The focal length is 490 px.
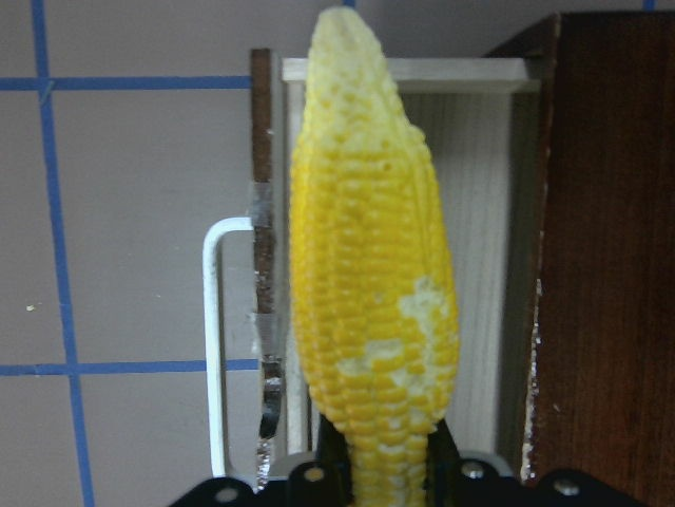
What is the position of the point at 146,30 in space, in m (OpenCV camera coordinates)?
(-0.143, -0.165, 0.359)

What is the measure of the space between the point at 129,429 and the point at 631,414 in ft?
1.276

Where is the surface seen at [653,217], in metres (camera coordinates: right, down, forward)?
(0.120, -0.015, 0.187)

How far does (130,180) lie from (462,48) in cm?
27.5

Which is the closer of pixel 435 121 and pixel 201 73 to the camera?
pixel 435 121

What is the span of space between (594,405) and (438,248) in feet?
0.437

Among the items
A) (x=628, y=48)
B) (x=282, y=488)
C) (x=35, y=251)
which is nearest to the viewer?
(x=282, y=488)

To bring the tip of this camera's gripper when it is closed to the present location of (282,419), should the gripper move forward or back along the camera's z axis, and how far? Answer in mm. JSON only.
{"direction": "forward", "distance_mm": 83}

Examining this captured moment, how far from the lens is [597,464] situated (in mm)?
207

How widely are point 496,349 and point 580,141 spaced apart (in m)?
0.153

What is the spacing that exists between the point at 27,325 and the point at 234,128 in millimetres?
237

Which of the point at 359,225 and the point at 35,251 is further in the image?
the point at 35,251

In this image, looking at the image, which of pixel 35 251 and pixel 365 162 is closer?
pixel 365 162

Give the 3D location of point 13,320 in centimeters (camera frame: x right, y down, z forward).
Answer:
(-27.0, 5.4, 40.2)

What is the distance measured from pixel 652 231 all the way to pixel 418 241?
0.415 feet

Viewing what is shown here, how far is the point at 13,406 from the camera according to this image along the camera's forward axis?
1.372ft

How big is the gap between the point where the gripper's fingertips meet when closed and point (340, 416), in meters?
0.047

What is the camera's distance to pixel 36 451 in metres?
0.428

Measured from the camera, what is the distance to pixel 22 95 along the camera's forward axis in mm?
364

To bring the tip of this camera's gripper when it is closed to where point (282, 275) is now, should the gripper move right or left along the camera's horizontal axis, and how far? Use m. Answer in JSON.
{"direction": "left", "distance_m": 0.039}

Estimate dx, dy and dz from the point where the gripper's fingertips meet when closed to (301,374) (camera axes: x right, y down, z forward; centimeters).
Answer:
(-3.1, 0.0, 7.8)

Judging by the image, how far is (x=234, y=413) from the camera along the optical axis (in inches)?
16.85

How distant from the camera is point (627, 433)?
0.671ft

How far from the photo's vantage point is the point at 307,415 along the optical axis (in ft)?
0.788

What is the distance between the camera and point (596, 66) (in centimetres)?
17.7

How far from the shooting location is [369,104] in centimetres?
11.3

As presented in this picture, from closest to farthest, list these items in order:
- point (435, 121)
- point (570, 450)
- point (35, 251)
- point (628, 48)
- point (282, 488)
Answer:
point (282, 488) < point (628, 48) < point (570, 450) < point (435, 121) < point (35, 251)
